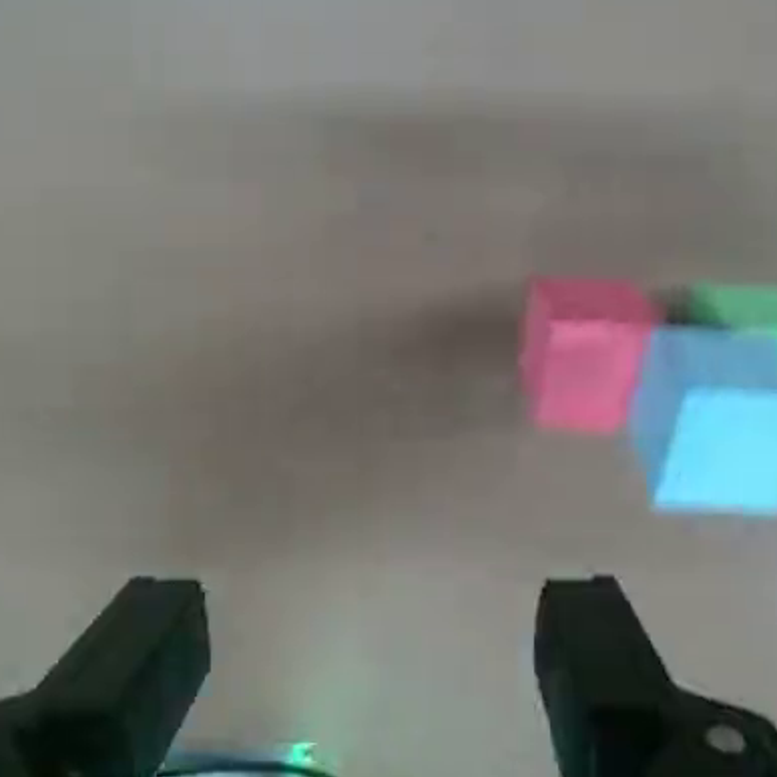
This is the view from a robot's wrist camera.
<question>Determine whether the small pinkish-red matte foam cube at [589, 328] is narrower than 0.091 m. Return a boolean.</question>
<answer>true</answer>
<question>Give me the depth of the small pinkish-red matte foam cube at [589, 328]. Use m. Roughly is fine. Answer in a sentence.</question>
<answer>The camera is 0.37 m from the small pinkish-red matte foam cube at [589, 328].</answer>
